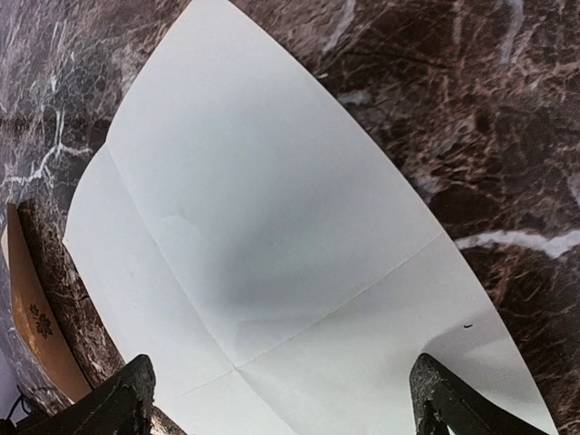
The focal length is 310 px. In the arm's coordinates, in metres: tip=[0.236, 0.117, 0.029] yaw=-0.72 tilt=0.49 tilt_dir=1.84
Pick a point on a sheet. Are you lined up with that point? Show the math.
Sheet: at (252, 248)
Going straight down, the gripper lands at: (304, 345)
Gap right in the image ≈ -0.021 m
Gap up in the image ≈ 0.036 m
Image right, in the arm's axes = (cos(yaw), sin(yaw)) = (cos(-0.72), sin(-0.72)) = (0.752, -0.659)
Image up, in the arm's axes = (-sin(yaw), cos(yaw)) = (0.659, 0.752)
Move = gap right * image right + gap up * image up = -0.021 * (0.752, -0.659) + 0.036 * (0.659, 0.752) = (0.008, 0.041) m
Target = tip + move = (0.236, 0.117) + (0.008, 0.041) = (0.244, 0.158) m
Distance to move = sqrt(0.008^2 + 0.041^2) = 0.042 m
Lined up (within 0.02 m)? 0.042 >= 0.02, so no
